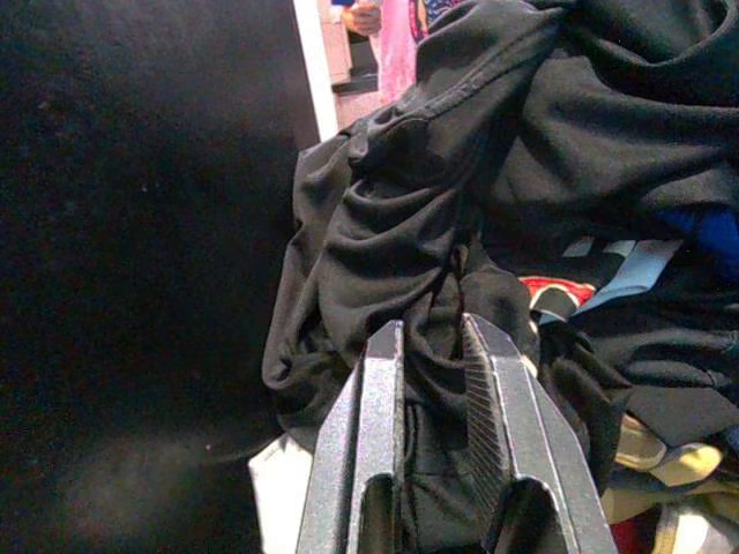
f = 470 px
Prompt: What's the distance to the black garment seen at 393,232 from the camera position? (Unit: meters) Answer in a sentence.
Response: From the viewpoint of this photo, the black garment seen at 393,232 is 0.212 m away.

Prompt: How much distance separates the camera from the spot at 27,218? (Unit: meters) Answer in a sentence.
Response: The range from the camera to the spot at 27,218 is 0.141 m.

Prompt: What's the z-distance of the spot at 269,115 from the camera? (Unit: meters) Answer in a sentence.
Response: The distance between the camera and the spot at 269,115 comes out to 0.315 m.

